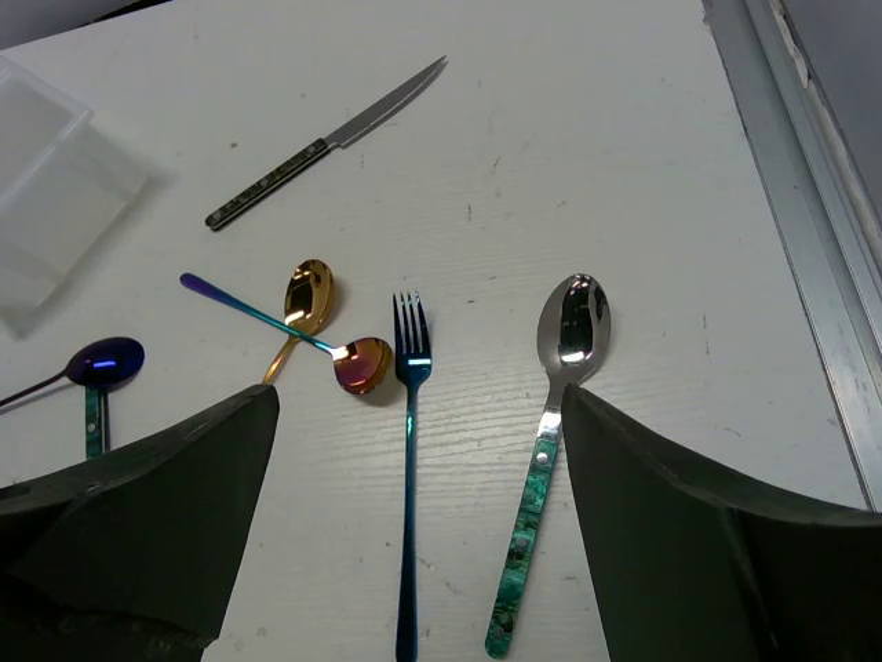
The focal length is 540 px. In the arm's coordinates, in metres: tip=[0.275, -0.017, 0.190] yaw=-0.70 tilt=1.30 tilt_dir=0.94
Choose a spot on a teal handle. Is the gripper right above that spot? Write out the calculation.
Teal handle: at (551, 454)
Spot straight below the gripper: (506, 488)
Gap right in the picture ≈ 0.028 m
Gap up in the picture ≈ 0.017 m
Picture right, in the arm's axes = (cos(yaw), sin(yaw)) = (cos(-0.70), sin(-0.70)) = (0.765, -0.644)
Picture up, in the arm's axes = (-sin(yaw), cos(yaw)) = (0.644, 0.765)
Move = gap right × picture right + gap up × picture up = 0.028 × (0.765, -0.644) + 0.017 × (0.644, 0.765) = (0.032, -0.005) m
Goal = tip + move = (0.275, -0.017) + (0.032, -0.005) = (0.307, -0.022) m
Distance to move = √(0.032² + (-0.005)²) = 0.032 m
Lined up (within 0.02 m)? 0.032 ≥ 0.02, so no
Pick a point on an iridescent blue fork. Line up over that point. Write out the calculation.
Iridescent blue fork: at (408, 483)
Spot straight below the gripper: (506, 488)
Gap right in the picture ≈ -0.057 m
Gap up in the picture ≈ 0.004 m
Picture right, in the arm's axes = (cos(yaw), sin(yaw)) = (cos(-0.70), sin(-0.70)) = (0.765, -0.644)
Picture up, in the arm's axes = (-sin(yaw), cos(yaw)) = (0.644, 0.765)
Move = gap right × picture right + gap up × picture up = -0.057 × (0.765, -0.644) + 0.004 × (0.644, 0.765) = (-0.041, 0.040) m
Goal = tip + move = (0.275, -0.017) + (-0.041, 0.040) = (0.234, 0.023) m
Distance to move = √((-0.041)² + 0.040²) = 0.057 m
Lined up already (within 0.02 m)? 0.057 ≥ 0.02, so no
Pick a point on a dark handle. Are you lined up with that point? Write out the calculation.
Dark handle: at (324, 145)
Spot straight below the gripper: (506, 488)
Gap right in the picture ≈ -0.133 m
Gap up in the picture ≈ 0.268 m
Picture right, in the arm's axes = (cos(yaw), sin(yaw)) = (cos(-0.70), sin(-0.70)) = (0.765, -0.644)
Picture up, in the arm's axes = (-sin(yaw), cos(yaw)) = (0.644, 0.765)
Move = gap right × picture right + gap up × picture up = -0.133 × (0.765, -0.644) + 0.268 × (0.644, 0.765) = (0.071, 0.291) m
Goal = tip + move = (0.275, -0.017) + (0.071, 0.291) = (0.346, 0.274) m
Distance to move = √(0.071² + 0.291²) = 0.300 m
Lined up (within 0.02 m)? 0.300 ≥ 0.02, so no
